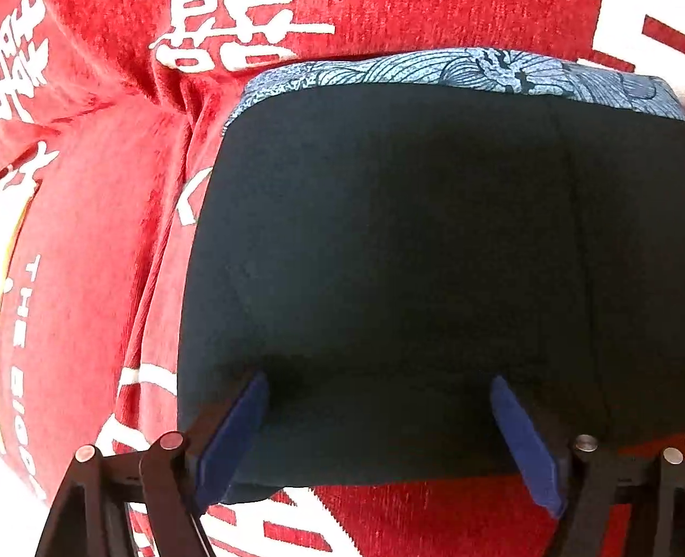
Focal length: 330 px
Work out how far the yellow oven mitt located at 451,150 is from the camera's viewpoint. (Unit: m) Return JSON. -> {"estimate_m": null}
Is the blue patterned waistband located at 463,72 at less than 0.06 m from the camera? Return JSON. -> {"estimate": false}
Find the folded black pants. Give the pixel, then the depth in m. Return JSON. -> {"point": [452, 261], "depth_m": 0.108}
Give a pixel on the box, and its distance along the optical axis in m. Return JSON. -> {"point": null, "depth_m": null}
